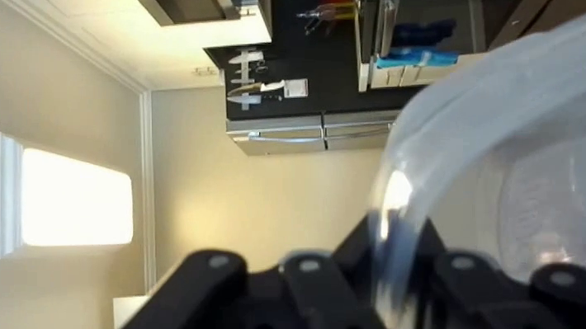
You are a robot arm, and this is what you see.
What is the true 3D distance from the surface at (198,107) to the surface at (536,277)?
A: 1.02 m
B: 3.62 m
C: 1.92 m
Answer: B
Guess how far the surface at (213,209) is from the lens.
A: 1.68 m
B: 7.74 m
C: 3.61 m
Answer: C
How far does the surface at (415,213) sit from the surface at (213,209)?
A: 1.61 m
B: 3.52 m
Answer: B
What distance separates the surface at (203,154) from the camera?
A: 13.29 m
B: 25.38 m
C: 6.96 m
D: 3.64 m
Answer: D
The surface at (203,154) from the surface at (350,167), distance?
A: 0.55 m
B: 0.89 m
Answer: B
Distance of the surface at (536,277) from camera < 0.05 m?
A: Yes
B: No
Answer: B
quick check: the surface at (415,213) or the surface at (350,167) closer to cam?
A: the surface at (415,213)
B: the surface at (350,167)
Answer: A
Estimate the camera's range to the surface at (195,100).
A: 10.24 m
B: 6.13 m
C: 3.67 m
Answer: C
